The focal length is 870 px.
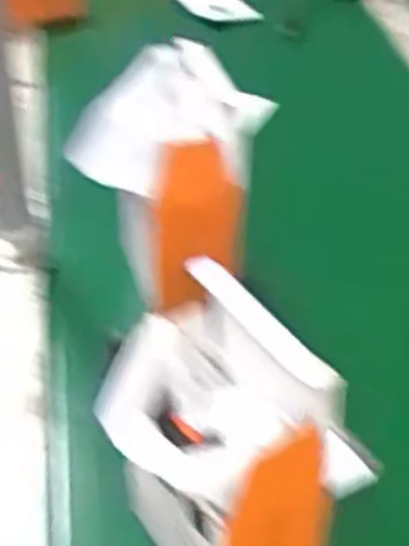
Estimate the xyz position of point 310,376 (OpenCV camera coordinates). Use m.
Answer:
(0.045, 0.045, 0.374)

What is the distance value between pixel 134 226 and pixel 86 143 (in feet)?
0.245

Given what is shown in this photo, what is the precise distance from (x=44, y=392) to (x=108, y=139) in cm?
18.1

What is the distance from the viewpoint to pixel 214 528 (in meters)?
0.407

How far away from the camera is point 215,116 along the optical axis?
60.8cm

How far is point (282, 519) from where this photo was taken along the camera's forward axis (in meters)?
0.403

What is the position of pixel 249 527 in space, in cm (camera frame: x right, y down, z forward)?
(2.1, 11.8, 40.2)

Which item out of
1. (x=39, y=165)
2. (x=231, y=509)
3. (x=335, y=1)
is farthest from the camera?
(x=335, y=1)

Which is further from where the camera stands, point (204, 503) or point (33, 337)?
point (33, 337)

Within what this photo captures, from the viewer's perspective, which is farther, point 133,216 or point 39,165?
point 39,165

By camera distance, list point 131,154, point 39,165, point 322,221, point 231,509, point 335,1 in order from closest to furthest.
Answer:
point 231,509 → point 131,154 → point 39,165 → point 322,221 → point 335,1

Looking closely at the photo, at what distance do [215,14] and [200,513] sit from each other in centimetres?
77.8

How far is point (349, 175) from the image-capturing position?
87.7 cm

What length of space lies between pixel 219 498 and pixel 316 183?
55.6 centimetres

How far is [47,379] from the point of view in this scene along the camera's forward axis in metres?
0.603

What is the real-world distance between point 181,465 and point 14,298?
29.8 cm

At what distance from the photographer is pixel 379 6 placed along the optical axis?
108.7 cm

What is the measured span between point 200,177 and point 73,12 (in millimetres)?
565

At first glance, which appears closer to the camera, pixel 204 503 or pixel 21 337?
pixel 204 503

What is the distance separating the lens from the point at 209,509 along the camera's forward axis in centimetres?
39.9

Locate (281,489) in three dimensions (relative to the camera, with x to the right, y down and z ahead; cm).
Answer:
(3.5, 9.8, 39.5)

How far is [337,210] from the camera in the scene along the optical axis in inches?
35.26

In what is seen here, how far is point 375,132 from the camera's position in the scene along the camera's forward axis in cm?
85.5
